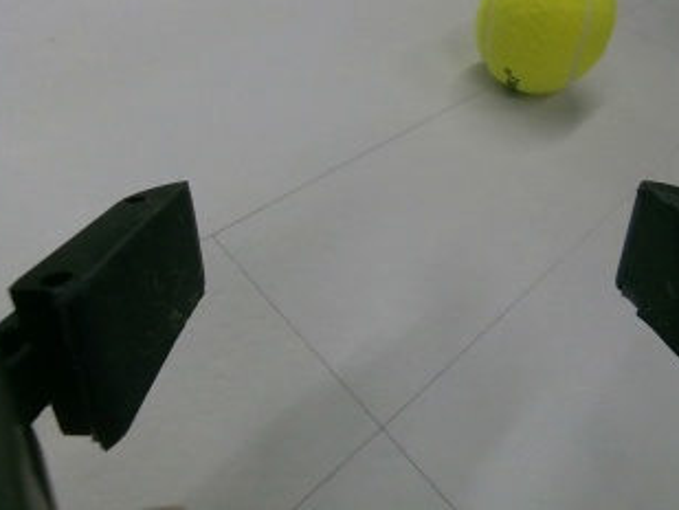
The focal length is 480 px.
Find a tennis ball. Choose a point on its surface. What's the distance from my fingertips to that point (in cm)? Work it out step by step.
Where the fingertips would meet: at (401, 225), depth ~ 10.8 cm
Tennis ball: at (546, 20), depth ~ 21.0 cm
Forward = object depth - fingertip depth = 21.0 - 10.8 = 10.2 cm
Right of the fingertips ~ 6.9 cm
Down from the fingertips ~ -9.5 cm
Distance = sqrt(forward**2 + right**2 + down**2) = sqrt(10.2**2 + 6.9**2 + (-9.5)**2) = 15.6 cm
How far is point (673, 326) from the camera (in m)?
0.081
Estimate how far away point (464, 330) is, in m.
0.162
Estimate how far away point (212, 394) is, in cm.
14.0
